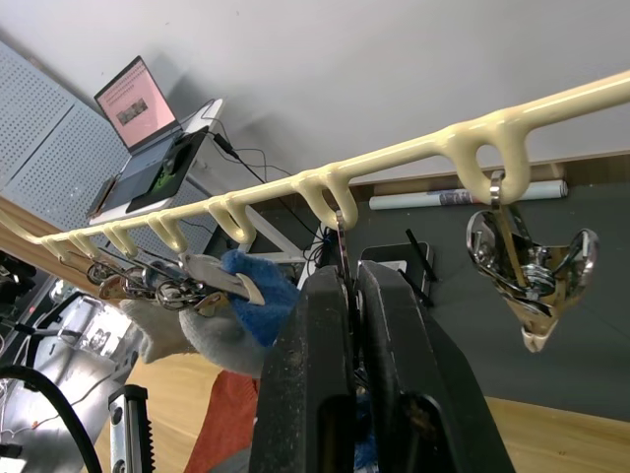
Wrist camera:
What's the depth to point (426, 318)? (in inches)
approximately 3in
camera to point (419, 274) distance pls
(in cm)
approximately 114cm
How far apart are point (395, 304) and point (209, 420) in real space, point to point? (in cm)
approximately 43cm
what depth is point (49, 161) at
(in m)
approximately 1.52m
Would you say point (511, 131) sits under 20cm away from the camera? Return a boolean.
true
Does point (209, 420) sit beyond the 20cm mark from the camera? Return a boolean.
true
